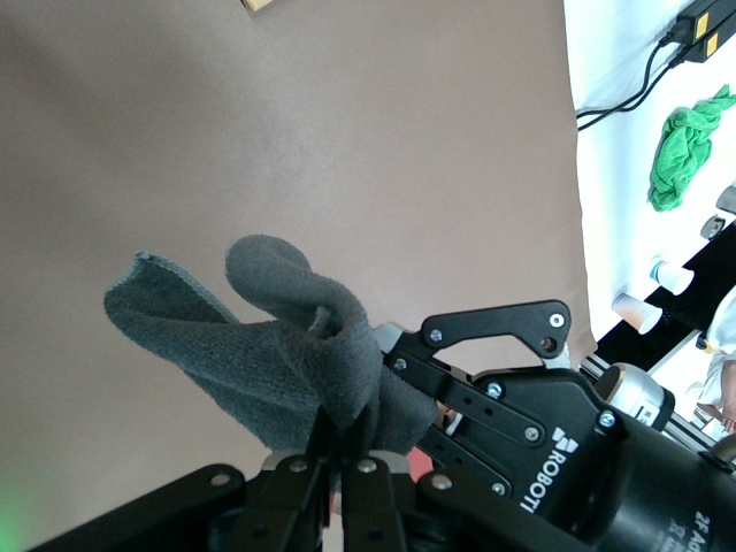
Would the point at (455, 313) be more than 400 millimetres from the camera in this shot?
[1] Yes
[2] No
2
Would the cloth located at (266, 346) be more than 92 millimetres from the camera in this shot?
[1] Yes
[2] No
1
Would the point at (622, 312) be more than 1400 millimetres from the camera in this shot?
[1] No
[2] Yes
1
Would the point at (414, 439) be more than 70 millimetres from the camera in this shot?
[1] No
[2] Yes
2
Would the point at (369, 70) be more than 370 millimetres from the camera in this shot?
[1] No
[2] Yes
2
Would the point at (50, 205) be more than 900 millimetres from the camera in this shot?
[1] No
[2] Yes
1
